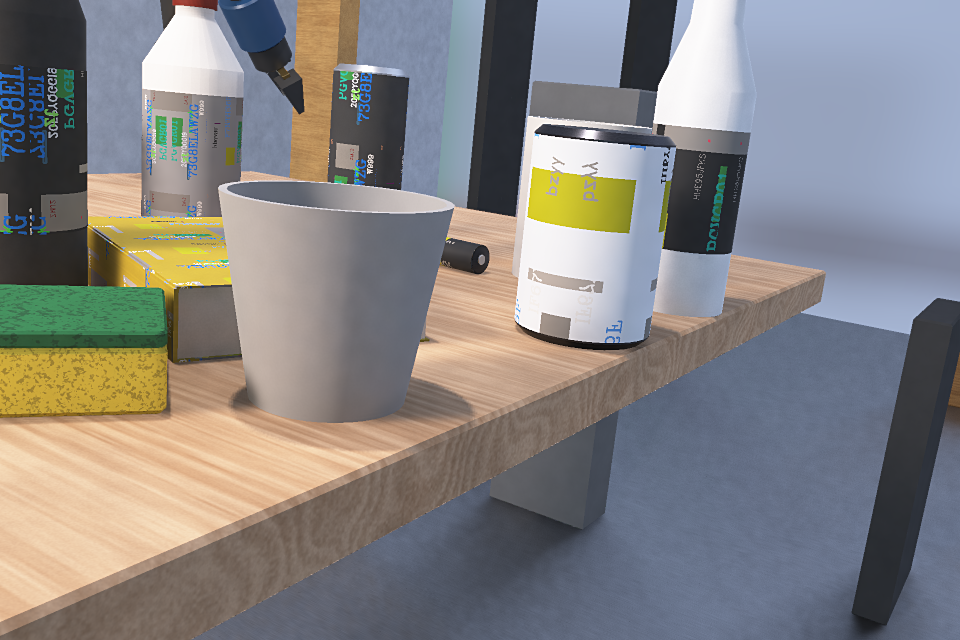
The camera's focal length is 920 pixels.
1. Estimate depth: the bottle at (x=190, y=116).
Options: 62.7 centimetres | 89.4 centimetres | 30.8 centimetres | 43.9 centimetres
62.7 centimetres
2. What is the direct line distance between the can at (x=593, y=236) and the bottle at (x=190, y=116)?
Options: 32.0 centimetres | 111.8 centimetres | 17.1 centimetres | 59.8 centimetres
32.0 centimetres
3. In terms of distance from the camera, does the cup at (x=330, y=292) exceed the can at (x=593, y=236)?
Options: No | Yes
No
4. How far away does pixel (x=437, y=462) sit from the point where this was shot?
Options: 19.0 centimetres | 33.6 centimetres
33.6 centimetres
